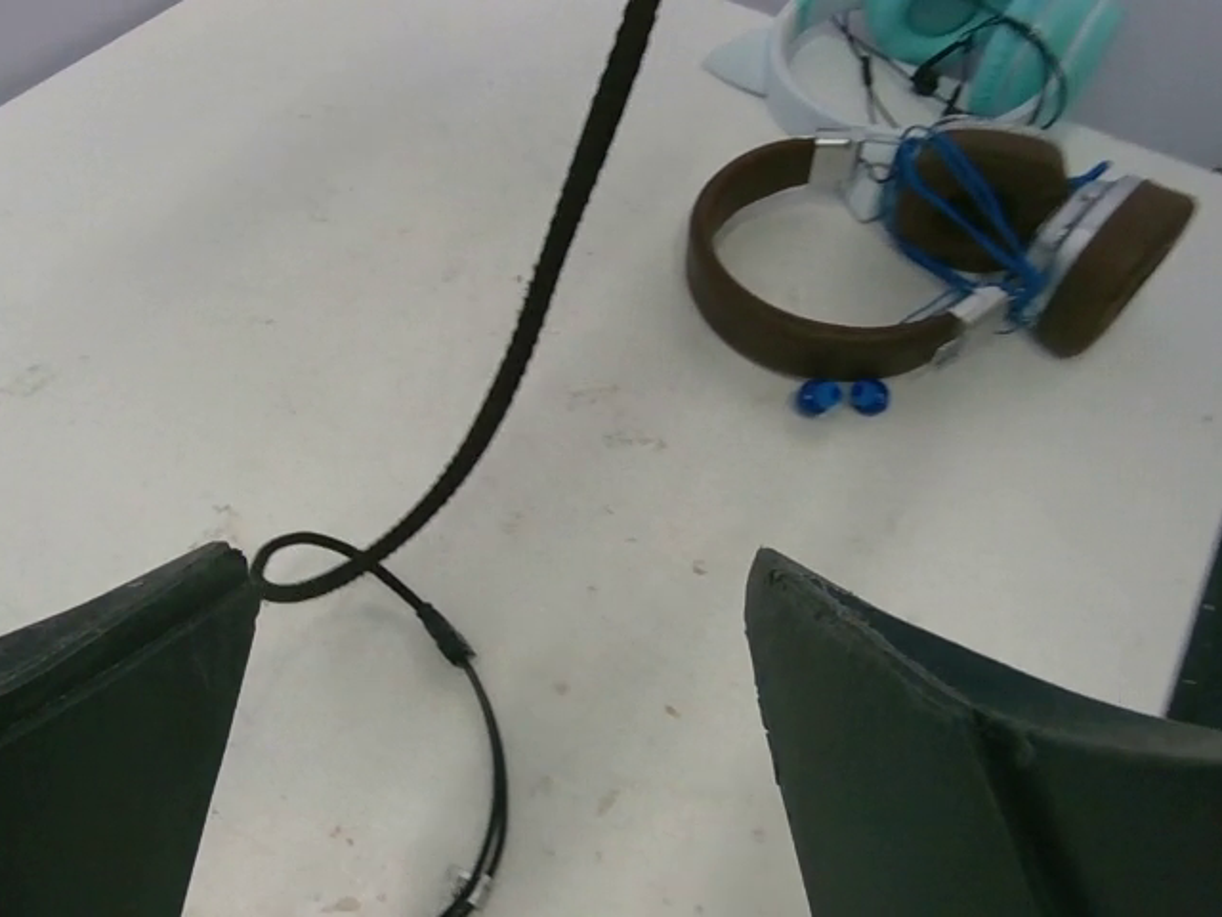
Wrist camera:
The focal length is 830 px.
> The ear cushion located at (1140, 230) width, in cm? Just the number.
3.0
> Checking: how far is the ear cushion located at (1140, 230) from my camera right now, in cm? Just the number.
36.1
